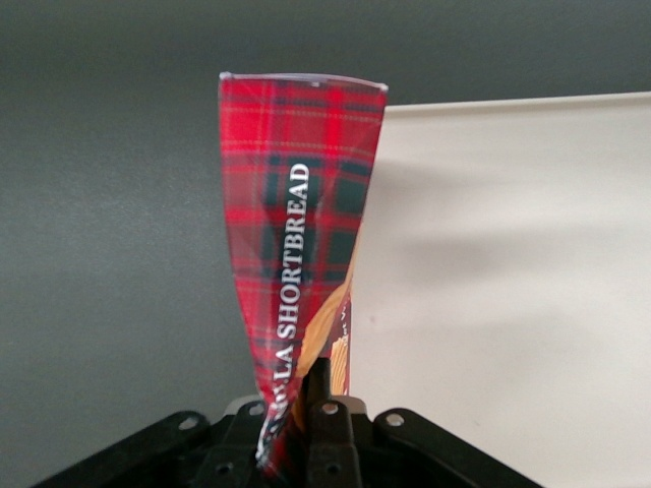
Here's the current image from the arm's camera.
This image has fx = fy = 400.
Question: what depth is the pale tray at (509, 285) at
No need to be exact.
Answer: Maybe 26 centimetres.

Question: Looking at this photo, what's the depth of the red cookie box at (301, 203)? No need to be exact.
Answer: The red cookie box at (301, 203) sits about 9 centimetres away.

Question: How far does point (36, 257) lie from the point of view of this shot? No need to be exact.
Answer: Its depth is about 25 centimetres.

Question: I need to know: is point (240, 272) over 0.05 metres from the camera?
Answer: yes

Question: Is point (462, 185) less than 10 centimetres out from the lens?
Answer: no

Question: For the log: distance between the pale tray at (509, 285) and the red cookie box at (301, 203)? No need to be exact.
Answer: They're about 21 centimetres apart.

